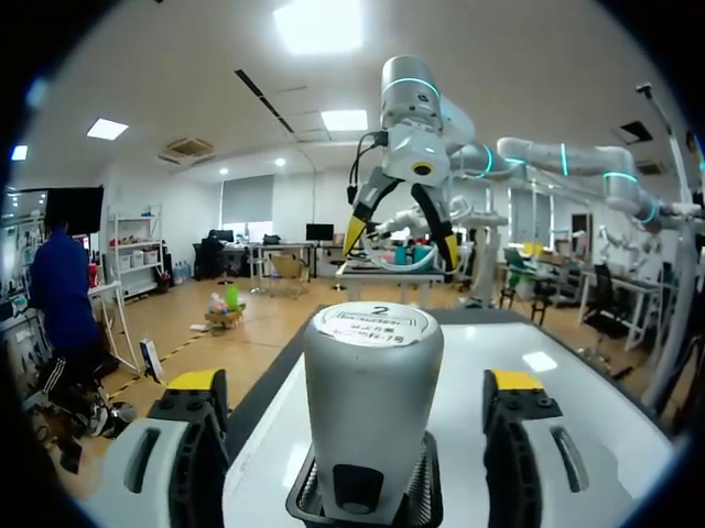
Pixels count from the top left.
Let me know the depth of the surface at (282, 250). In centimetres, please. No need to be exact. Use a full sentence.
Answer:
Measured from the camera, the surface at (282, 250) is 478 centimeters away.
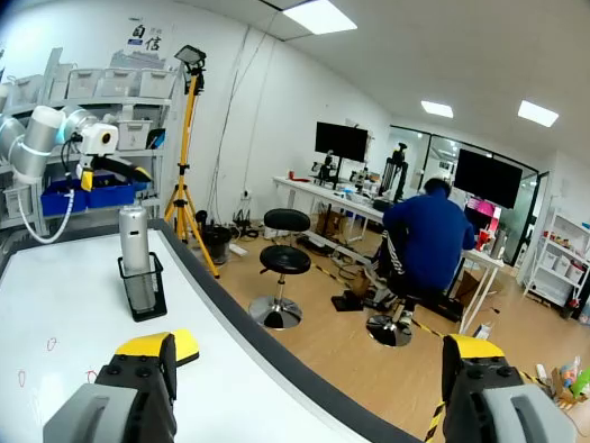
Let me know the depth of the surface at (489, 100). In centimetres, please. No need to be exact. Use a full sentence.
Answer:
Measured from the camera, the surface at (489, 100) is 227 centimeters away.
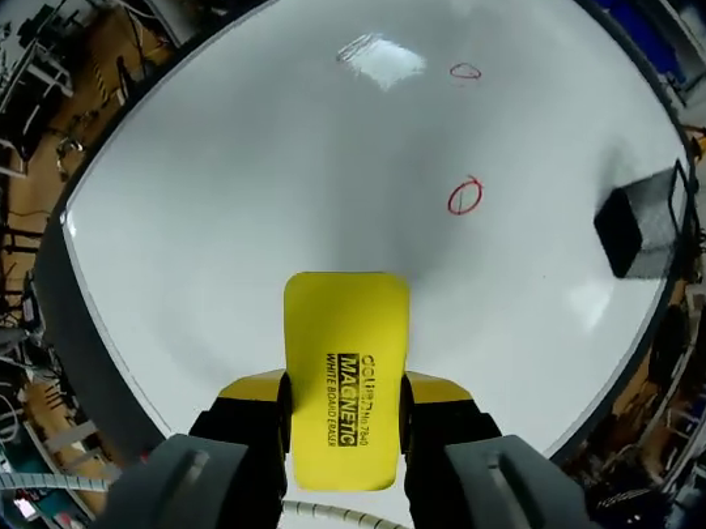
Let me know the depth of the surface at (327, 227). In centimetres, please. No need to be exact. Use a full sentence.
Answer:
Measured from the camera, the surface at (327, 227) is 19 centimeters away.
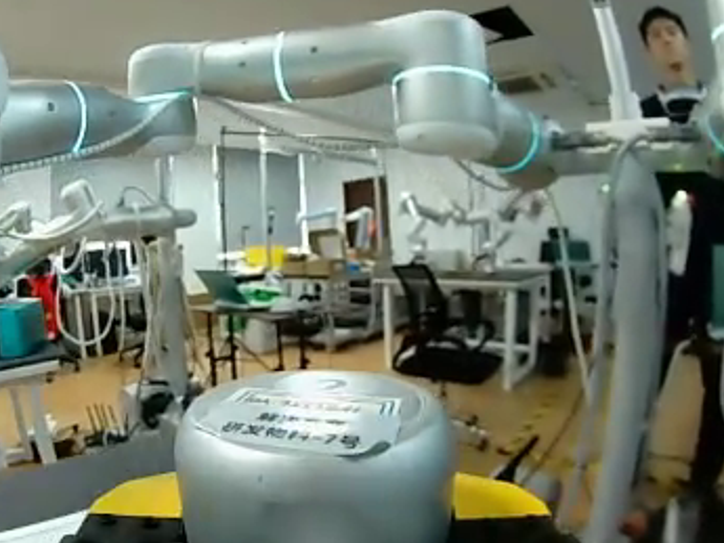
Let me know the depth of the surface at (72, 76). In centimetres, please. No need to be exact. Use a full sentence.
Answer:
Measured from the camera, the surface at (72, 76) is 293 centimeters away.
